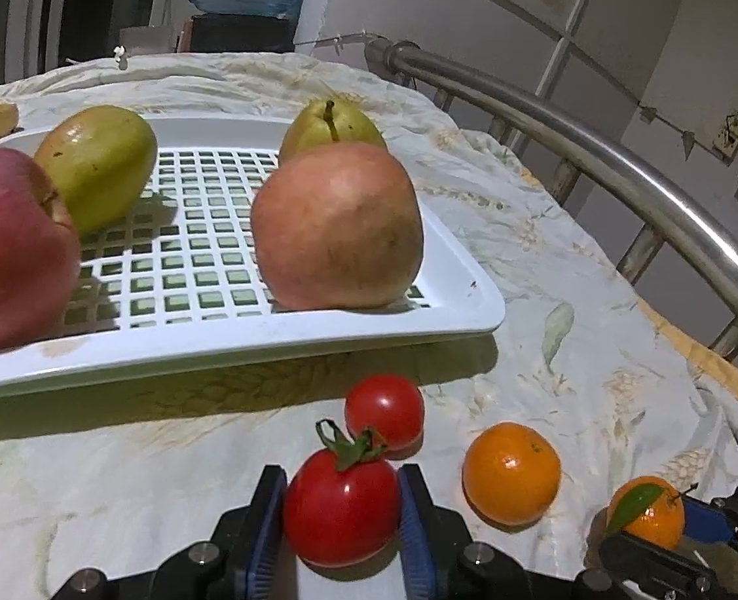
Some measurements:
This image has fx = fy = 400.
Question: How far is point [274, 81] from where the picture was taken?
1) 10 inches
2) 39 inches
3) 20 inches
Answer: 3

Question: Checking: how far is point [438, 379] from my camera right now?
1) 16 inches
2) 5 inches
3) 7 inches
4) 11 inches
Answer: 3

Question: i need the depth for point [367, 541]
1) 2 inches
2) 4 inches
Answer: 2

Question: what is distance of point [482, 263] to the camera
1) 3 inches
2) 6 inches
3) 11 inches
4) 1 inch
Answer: 3

